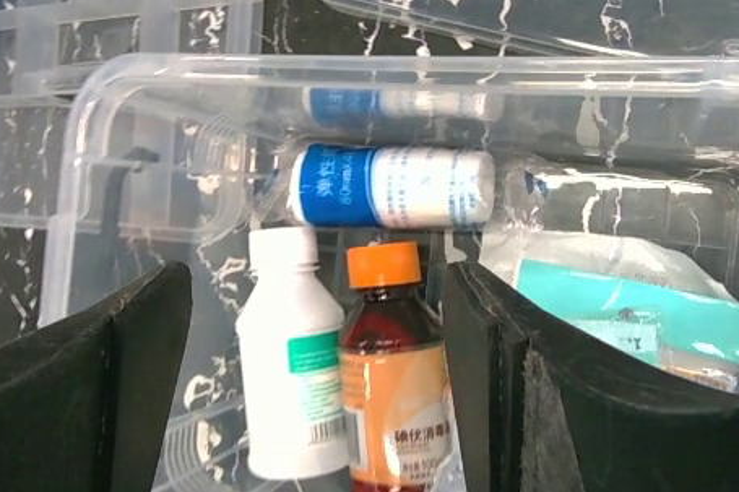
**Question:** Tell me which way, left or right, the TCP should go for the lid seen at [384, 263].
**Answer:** right

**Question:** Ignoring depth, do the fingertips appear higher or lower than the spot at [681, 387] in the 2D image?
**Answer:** higher

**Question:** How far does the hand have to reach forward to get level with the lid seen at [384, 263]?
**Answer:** around 56mm

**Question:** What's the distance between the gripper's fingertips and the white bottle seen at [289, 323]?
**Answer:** around 112mm

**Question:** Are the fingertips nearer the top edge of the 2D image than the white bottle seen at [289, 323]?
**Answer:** yes

